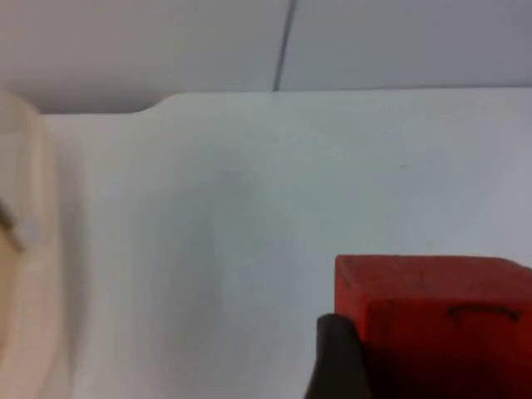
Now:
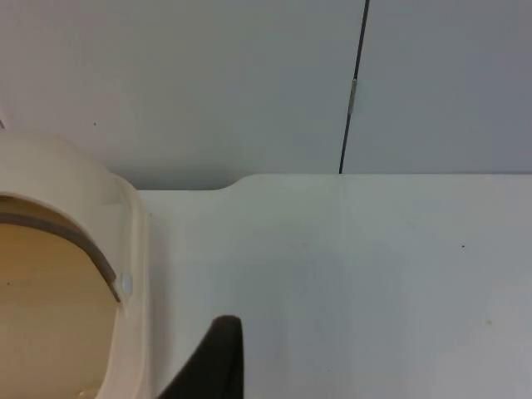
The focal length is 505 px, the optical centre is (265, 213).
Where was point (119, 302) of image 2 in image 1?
[21, 253]
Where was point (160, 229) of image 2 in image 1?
[70, 161]
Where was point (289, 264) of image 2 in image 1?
[226, 195]
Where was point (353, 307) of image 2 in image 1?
[298, 239]
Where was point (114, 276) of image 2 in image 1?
[14, 221]
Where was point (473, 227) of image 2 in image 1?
[417, 147]
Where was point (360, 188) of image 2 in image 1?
[298, 108]
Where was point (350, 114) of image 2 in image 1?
[288, 19]
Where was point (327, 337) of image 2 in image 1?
[272, 273]
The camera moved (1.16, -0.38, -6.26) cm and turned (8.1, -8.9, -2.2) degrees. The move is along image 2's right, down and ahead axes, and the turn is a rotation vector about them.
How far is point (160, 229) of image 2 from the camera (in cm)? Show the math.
Match in image 1: (70, 161)
Lens distortion: small
Without the rotation = (70, 161) rotated by (-8.1, 8.9, 2.2) degrees = (157, 228)
Shift in x = 157 - 160 = -3 px, too small to triangulate
Depth by eye ~ 60.1 cm
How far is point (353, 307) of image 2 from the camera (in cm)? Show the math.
Match in image 1: (298, 239)
Lens distortion: small
Without the rotation = (298, 239) rotated by (-8.1, 8.9, 2.2) degrees = (377, 316)
Shift in x = 377 - 353 = 24 px
Pixels from centre = 377 - 265 = 112 px
Depth = (focal length * move right - pixels from centre * move ahead) / shift = (505 * 1.16 - 112 * (-6.26)) / 24 = (585.8 - (-701.12)) / 24 = 1286.92 / 24 = 53.6 cm
